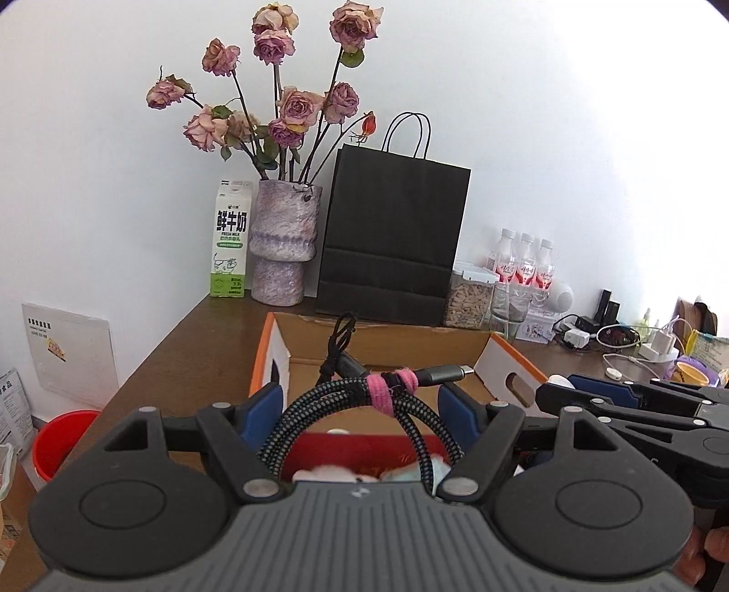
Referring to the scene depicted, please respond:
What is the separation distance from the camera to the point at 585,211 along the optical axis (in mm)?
748

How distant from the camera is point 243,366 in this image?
0.42m

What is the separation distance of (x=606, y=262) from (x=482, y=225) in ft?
1.45

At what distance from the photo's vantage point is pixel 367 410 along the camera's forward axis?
0.38m

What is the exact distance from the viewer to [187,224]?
2.252 ft

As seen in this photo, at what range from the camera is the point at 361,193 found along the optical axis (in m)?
0.60

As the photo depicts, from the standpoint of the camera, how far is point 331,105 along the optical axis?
0.48 meters

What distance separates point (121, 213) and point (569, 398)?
2.960 feet

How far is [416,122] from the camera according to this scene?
25.47 inches

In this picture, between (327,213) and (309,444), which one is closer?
(309,444)

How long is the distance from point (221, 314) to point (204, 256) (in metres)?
0.23

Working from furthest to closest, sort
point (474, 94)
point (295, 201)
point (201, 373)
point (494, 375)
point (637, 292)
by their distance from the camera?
point (637, 292) > point (474, 94) > point (295, 201) > point (494, 375) > point (201, 373)

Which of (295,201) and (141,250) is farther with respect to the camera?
(141,250)

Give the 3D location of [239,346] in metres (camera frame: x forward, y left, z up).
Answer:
(0.472, 0.178, -0.061)

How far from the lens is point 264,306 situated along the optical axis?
636mm

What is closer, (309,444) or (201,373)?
(309,444)

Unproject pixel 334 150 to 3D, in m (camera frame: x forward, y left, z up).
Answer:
(0.653, 0.056, 0.318)

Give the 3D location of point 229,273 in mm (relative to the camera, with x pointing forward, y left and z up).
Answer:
(634, 260, 62)

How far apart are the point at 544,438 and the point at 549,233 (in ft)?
2.70

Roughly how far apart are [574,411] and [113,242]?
92.5 centimetres

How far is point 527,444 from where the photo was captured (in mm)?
89

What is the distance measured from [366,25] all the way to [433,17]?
1.337ft

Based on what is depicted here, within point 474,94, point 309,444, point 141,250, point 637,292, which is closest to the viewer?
point 309,444
